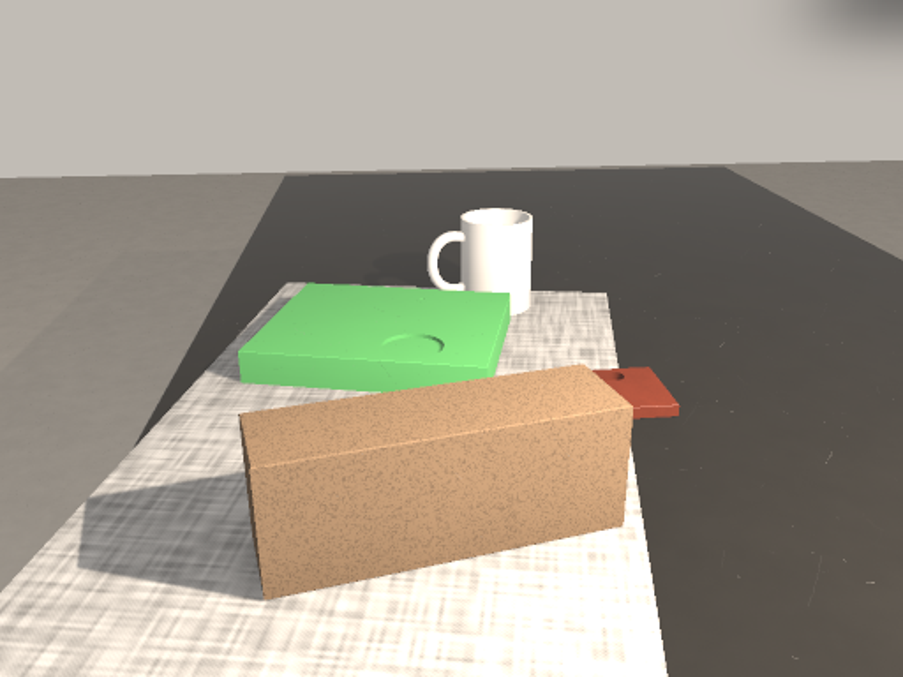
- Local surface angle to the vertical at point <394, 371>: 2°
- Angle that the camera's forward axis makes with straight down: 68°
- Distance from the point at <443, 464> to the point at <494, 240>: 39.5 centimetres
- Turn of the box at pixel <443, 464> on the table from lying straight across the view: 18°
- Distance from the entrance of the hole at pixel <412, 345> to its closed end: 0.4 centimetres
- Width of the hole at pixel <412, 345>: 5.3 centimetres
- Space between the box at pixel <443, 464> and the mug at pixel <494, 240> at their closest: 30.0 centimetres
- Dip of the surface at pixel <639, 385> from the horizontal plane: 0°
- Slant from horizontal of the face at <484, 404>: 0°
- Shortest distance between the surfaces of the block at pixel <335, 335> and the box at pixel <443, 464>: 12.4 centimetres
